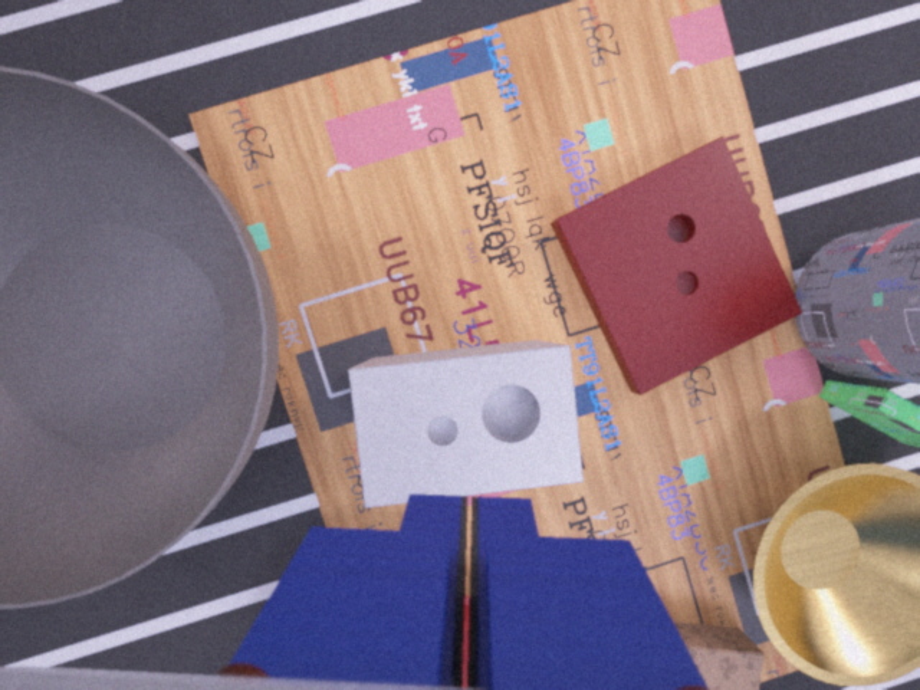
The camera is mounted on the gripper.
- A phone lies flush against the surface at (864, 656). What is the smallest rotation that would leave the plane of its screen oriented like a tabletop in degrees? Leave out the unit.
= 46
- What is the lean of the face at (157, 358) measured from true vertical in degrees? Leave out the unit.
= 90
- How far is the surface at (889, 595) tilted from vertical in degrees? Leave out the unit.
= 49
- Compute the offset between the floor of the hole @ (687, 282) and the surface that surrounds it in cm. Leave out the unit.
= 0.4
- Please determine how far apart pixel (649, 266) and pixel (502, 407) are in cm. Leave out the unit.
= 10.6
